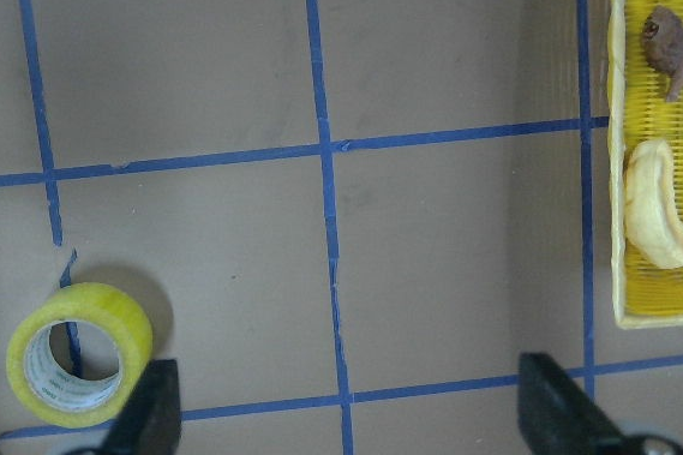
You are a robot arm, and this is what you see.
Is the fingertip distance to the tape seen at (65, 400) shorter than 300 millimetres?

No

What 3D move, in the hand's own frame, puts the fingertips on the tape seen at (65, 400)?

220 millimetres to the left, 174 millimetres down, 300 millimetres forward

